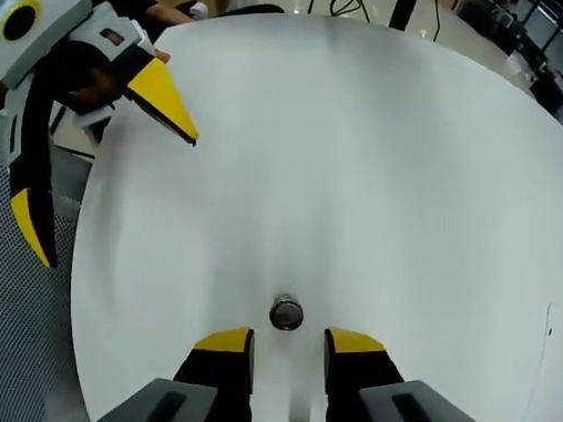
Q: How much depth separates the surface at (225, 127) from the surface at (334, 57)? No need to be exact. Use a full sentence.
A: The depth gap between the surface at (225, 127) and the farther surface at (334, 57) is 4 centimetres.
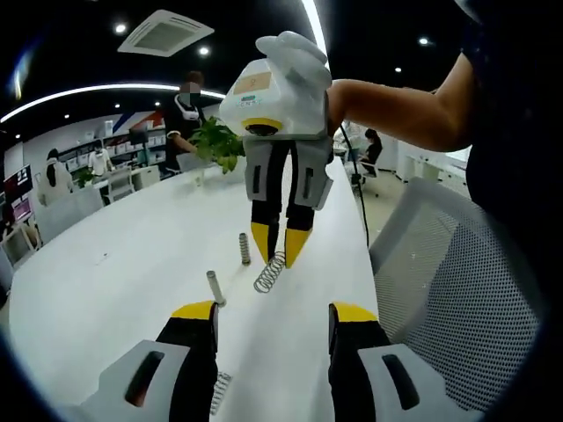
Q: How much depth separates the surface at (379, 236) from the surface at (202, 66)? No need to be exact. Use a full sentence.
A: The depth gap between the surface at (379, 236) and the farther surface at (202, 66) is 249 centimetres.
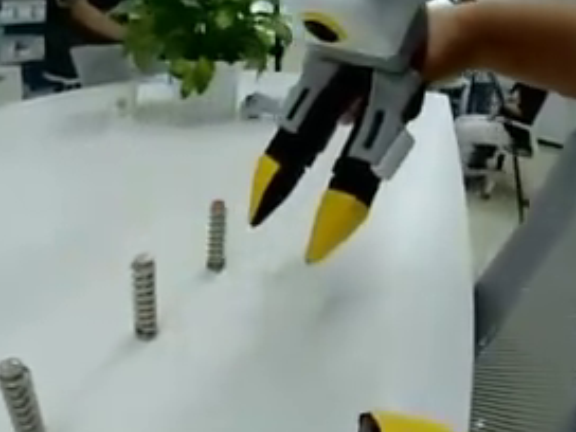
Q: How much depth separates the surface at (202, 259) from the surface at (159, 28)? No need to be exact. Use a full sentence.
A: The depth gap between the surface at (202, 259) and the farther surface at (159, 28) is 41 centimetres.
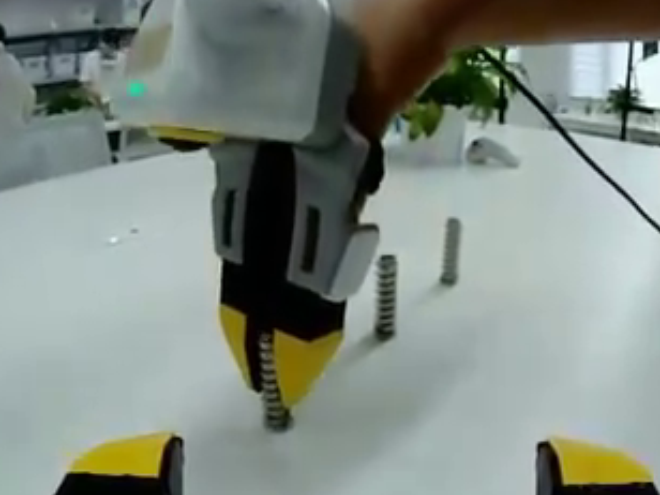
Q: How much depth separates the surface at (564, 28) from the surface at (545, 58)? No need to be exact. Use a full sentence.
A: The depth gap between the surface at (564, 28) and the farther surface at (545, 58) is 409 centimetres.
